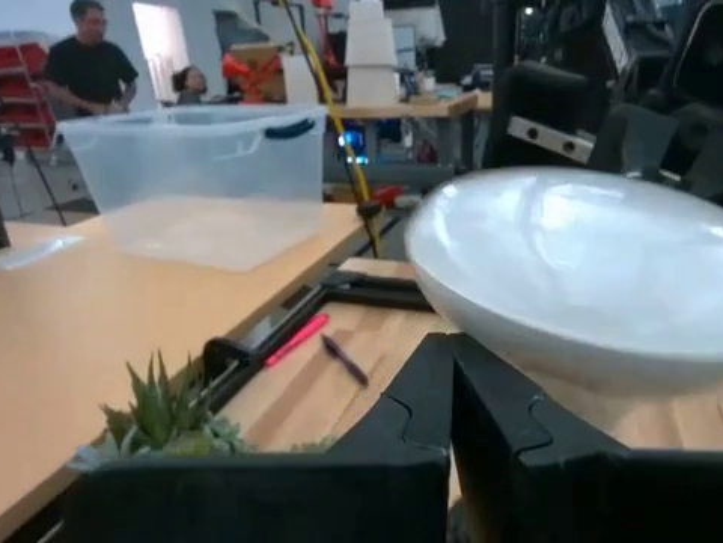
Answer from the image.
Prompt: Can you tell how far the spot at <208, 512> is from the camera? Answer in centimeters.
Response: 3.6 centimeters

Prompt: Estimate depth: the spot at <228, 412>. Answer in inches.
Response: 22.1 inches

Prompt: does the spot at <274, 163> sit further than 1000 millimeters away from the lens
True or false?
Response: false

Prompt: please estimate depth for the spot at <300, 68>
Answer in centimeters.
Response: 222.3 centimeters

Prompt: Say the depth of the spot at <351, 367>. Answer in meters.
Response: 0.612 meters

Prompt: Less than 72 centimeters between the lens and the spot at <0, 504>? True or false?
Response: true

